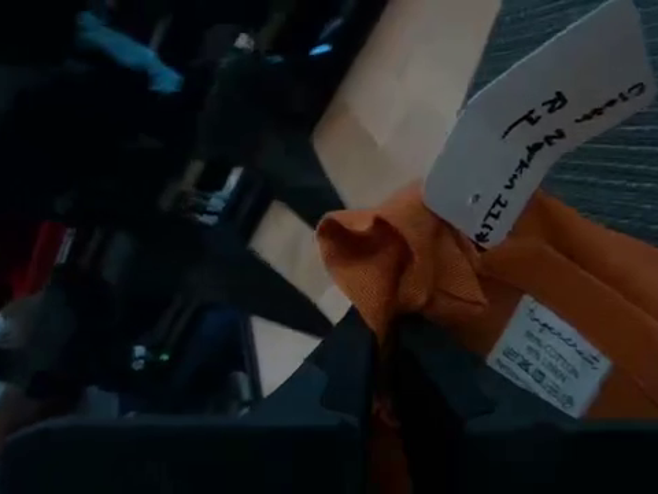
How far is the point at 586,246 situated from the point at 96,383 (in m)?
0.20

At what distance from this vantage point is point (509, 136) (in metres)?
0.10

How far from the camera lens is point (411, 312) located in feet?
0.31

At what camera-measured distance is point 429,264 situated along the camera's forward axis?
9.5 centimetres

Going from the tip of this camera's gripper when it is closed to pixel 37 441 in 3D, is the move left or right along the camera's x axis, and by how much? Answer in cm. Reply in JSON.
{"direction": "left", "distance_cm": 3.5}

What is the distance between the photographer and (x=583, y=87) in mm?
89

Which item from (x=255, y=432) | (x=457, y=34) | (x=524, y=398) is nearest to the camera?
(x=255, y=432)

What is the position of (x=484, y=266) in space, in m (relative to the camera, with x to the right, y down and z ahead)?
(0.036, 0.005, 0.103)

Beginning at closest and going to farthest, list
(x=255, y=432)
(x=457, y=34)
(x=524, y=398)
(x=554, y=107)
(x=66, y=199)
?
1. (x=255, y=432)
2. (x=524, y=398)
3. (x=554, y=107)
4. (x=66, y=199)
5. (x=457, y=34)

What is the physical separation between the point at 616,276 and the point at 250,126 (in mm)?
127

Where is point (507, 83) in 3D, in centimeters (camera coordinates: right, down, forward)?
(3.6, -3.3, 8.9)

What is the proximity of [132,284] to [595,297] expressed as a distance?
165 mm

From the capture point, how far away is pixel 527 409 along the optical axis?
5.8 centimetres

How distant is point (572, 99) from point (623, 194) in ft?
0.36

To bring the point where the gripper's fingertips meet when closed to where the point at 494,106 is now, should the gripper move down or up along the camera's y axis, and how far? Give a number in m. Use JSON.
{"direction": "up", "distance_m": 0.048}

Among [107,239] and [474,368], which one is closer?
[474,368]

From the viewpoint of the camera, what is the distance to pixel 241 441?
0.03 m

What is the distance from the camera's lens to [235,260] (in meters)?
0.19

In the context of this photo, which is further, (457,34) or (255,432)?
(457,34)

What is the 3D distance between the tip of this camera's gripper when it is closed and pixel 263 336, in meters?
0.36

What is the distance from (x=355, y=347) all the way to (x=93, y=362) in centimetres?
16.8

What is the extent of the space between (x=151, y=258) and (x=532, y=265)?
5.63 inches

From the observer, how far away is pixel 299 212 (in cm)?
16.4

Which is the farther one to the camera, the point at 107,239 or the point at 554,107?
the point at 107,239

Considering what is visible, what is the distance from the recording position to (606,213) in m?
0.18

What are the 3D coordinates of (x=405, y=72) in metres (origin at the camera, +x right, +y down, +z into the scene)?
(0.064, -0.147, 0.372)

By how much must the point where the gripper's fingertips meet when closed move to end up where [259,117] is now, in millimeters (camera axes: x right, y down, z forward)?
(-38, -67, 57)
